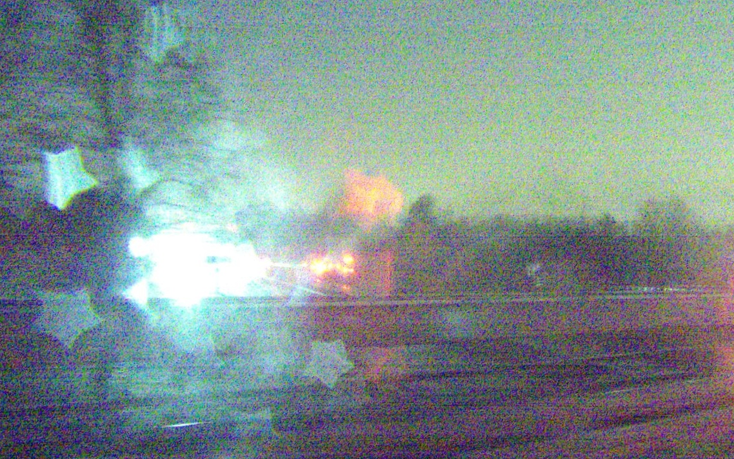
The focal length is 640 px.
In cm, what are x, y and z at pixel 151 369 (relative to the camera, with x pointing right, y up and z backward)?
(-80, -50, -243)

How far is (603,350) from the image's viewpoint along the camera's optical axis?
136 inches

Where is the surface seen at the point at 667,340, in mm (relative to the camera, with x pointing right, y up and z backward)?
(1877, -665, -3779)

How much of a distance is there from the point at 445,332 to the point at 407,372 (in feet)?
0.85

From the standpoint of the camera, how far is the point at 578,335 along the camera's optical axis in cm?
339

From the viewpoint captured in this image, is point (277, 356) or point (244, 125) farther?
point (244, 125)

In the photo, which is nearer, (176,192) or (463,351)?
(463,351)

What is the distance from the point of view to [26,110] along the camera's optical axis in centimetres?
2129

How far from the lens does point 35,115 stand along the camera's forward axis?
19233mm

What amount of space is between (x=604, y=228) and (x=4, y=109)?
53.0 m

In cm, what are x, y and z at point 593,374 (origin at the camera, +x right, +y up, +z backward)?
(184, -112, -495)

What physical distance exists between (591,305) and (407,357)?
7.97ft

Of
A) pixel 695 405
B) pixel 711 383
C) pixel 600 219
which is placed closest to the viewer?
pixel 695 405

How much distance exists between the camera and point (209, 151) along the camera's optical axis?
770 inches

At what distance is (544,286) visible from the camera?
7046cm

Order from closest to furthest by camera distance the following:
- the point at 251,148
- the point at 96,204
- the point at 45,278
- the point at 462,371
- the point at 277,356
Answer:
the point at 277,356
the point at 462,371
the point at 45,278
the point at 96,204
the point at 251,148

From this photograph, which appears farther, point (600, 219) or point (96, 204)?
point (600, 219)

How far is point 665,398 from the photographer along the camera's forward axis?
376 centimetres

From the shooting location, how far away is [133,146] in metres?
21.5

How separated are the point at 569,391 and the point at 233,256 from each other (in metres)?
19.3

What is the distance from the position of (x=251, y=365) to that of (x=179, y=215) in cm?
1687

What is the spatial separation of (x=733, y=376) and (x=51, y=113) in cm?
1980

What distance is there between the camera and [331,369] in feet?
8.93
